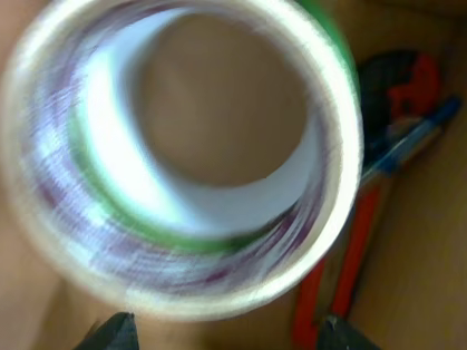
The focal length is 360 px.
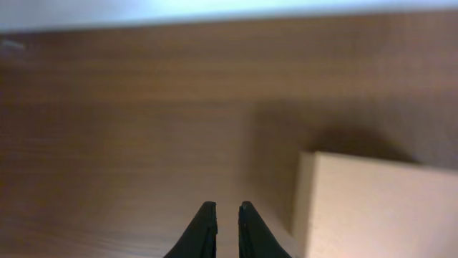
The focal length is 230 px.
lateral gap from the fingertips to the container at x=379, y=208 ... right by 16 cm
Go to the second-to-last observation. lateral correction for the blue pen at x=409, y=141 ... right
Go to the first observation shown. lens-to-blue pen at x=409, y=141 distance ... 14 cm
